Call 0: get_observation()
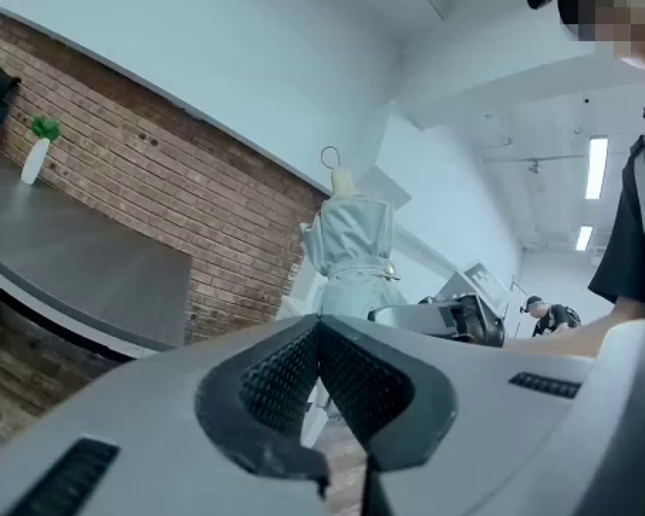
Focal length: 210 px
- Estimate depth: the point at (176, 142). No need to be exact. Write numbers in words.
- Thirty-five inches.
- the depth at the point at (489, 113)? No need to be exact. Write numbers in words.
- Thirty-seven inches.
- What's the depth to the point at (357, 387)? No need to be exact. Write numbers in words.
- Four inches.
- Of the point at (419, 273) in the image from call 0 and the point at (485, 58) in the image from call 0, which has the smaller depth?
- The point at (485, 58) in the image from call 0.
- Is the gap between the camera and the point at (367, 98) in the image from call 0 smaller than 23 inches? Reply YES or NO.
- NO.
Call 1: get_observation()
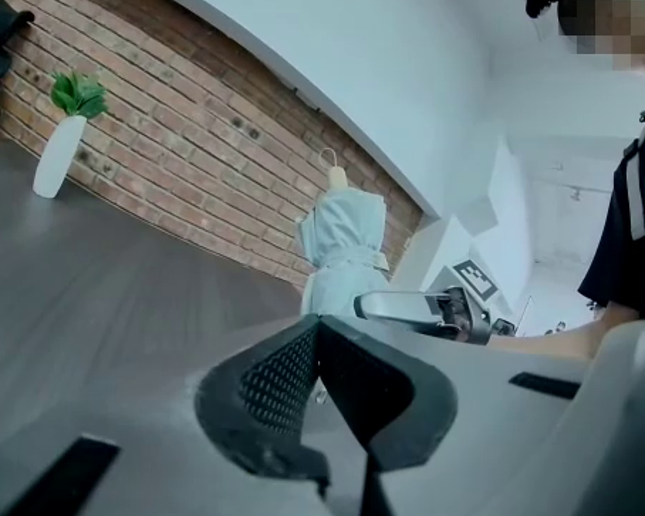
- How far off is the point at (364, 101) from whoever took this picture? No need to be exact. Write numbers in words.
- Twenty-seven inches.
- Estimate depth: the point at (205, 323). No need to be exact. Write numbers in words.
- Fifteen inches.
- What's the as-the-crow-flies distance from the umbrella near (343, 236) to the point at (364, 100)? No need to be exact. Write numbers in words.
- Thirty inches.
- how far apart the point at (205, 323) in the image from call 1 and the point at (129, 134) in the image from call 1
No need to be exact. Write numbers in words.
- Twenty-five inches.
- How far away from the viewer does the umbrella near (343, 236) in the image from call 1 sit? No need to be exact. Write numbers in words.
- Nine inches.
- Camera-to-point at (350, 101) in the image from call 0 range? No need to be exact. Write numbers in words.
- Forty-eight inches.
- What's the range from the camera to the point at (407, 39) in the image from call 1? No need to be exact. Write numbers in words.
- Twenty-six inches.
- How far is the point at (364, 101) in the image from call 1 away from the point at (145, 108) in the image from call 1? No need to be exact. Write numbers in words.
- Thirty-one inches.
